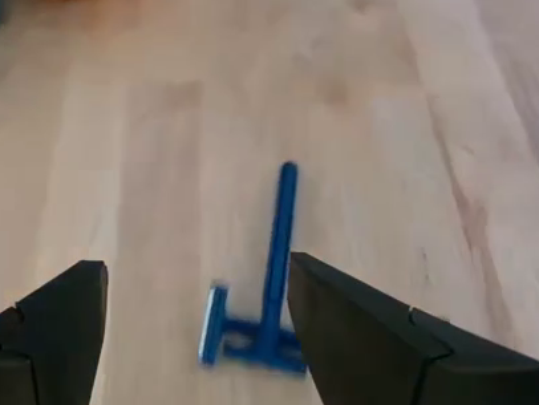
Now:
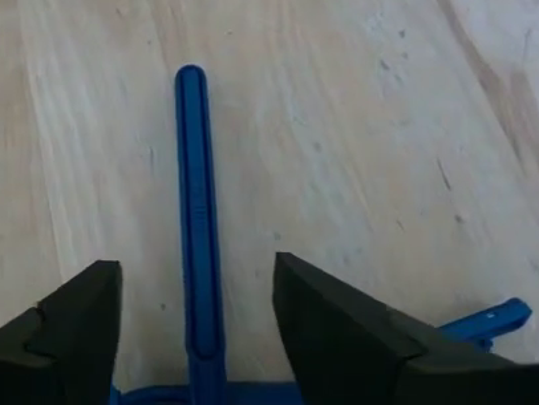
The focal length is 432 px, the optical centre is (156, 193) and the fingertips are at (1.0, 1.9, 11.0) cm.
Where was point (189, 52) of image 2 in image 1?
[291, 154]
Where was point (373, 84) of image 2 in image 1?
[394, 192]
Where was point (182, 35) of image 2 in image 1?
[289, 144]
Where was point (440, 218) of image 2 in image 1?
[416, 274]
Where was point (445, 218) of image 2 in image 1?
[419, 275]
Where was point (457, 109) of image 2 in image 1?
[440, 216]
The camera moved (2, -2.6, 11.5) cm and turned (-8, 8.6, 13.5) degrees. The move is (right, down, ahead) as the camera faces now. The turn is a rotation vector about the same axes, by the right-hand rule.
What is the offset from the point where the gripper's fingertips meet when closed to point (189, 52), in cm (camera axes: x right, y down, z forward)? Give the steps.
In image 1: (291, 154)
Lens distortion: small
Without the rotation = (291, 154) rotated by (8, -8.6, -13.5) degrees = (206, 72)
Parallax in y = 72 − 52 = 20 px
Pixels from centre = 72 − 193 = -121 px
Depth = (focal length × move down − pixels from centre × move ahead) ÷ parallax = (432 × (-2.6) − (-121) × 11.5) ÷ 20 = (-1123.2 − (-1391.5)) ÷ 20 = 268.3 ÷ 20 = 13.4 cm
Right of the camera = (x − centre x) × depth ÷ focal length = (189 − 156) × 13.4 ÷ 432 = 1.0 cm
Down from the camera = (y − centre y) × depth ÷ focal length = (52 − 193) × 13.4 ÷ 432 = -4.4 cm
Offset = (right, down, depth) − fingertips = (1.0, -4.4, 13.4) − (1.0, 1.9, 11.0) = (0.0, -6.3, 2.4) cm
Would the fingertips close on that exact spot? no
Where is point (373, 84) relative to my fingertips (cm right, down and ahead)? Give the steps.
In image 1: (394, 192)
Lens distortion: small
Without the rotation = (394, 192) rotated by (8, -8.6, -13.5) degrees = (306, 88)
Parallax in x = 306 − 373 = -67 px
Pixels from centre = 306 − 156 = 150 px
Depth = (focal length × move right − pixels from centre × move ahead) ÷ parallax = (432 × 2 − 150 × 11.5) ÷ (-67) = (864 − 1725) ÷ (-67) = -861 ÷ (-67) = 12.9 cm
Right of the camera = (x − centre x) × depth ÷ focal length = (373 − 156) × 12.9 ÷ 432 = 6.5 cm
Down from the camera = (y − centre y) × depth ÷ focal length = (84 − 193) × 12.9 ÷ 432 = -3.3 cm
Offset = (right, down, depth) − fingertips = (6.5, -3.3, 12.9) − (1.0, 1.9, 11.0) = (5.5, -5.2, 1.9) cm
Would the fingertips close on that exact spot? no
